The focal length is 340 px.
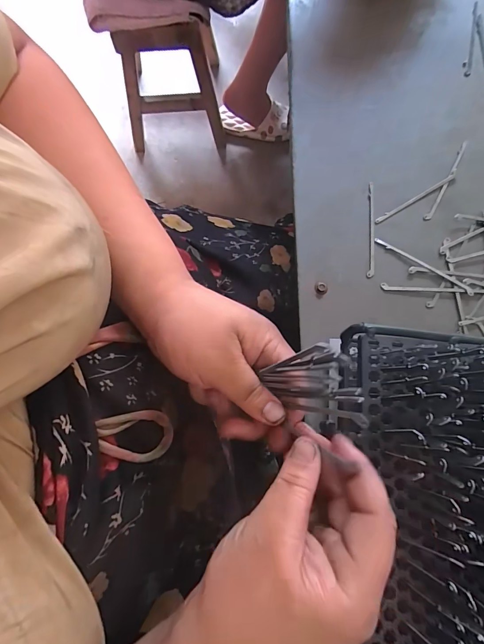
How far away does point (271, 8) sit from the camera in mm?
684

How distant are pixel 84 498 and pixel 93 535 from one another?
0.081 ft

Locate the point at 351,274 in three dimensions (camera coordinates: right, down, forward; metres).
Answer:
(0.116, -0.050, 0.358)

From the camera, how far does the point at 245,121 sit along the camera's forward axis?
0.932 metres

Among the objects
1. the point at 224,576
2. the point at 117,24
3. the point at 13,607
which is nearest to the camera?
the point at 13,607

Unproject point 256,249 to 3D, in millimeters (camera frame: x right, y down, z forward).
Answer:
(19, -92, 433)

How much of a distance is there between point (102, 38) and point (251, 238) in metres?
1.390

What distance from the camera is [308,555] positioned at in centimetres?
16.3

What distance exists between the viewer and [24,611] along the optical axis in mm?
138

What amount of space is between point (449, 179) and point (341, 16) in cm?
25.5

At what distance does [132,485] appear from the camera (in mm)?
218

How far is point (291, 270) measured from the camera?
0.442m

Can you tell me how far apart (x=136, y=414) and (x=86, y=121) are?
0.699ft

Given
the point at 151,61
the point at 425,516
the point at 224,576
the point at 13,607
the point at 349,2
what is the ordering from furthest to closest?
the point at 151,61, the point at 349,2, the point at 425,516, the point at 224,576, the point at 13,607

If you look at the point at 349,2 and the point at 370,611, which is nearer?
the point at 370,611

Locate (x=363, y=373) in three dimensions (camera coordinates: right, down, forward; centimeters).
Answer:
(9.0, 3.8, 25.2)

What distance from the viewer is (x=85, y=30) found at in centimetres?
127.4

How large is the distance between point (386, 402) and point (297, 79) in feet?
1.240

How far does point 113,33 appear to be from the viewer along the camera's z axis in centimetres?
63.4

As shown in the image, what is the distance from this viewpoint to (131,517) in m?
0.214

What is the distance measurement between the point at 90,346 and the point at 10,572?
0.392 ft

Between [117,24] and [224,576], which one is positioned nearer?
[224,576]

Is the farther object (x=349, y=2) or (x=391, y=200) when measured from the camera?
(x=349, y=2)
